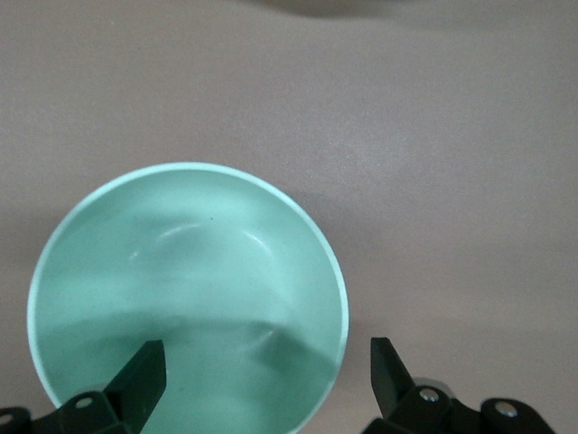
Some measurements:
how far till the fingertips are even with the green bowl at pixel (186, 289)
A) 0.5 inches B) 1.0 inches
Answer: B
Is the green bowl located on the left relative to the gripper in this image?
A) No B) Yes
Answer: B
